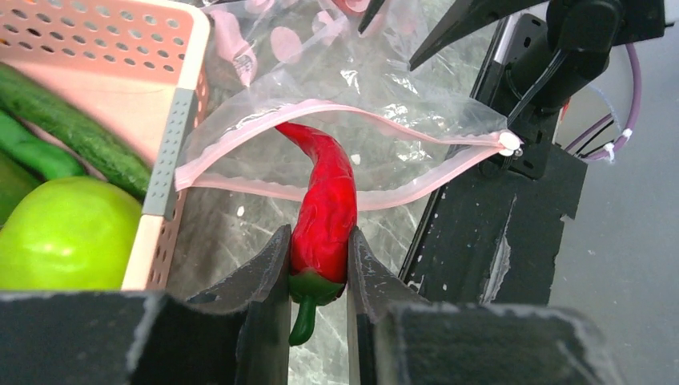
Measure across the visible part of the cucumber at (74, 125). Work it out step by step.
True size ≈ 2.5 cm
Edge pixels: (63, 142), (83, 113)
Apparent size = √((83 − 63)² + (142 − 113)²) = 35 px
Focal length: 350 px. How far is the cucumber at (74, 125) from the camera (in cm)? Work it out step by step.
Distance from the camera = focal length × true size / apparent size = 350 × 2.5 / 35 = 25.0 cm
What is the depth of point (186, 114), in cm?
20.0
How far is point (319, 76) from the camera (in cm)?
26.8
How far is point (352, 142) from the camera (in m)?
0.31
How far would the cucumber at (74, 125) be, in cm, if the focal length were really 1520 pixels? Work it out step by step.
Distance from the camera = focal length × true size / apparent size = 1520 × 2.5 / 35 = 108.6 cm
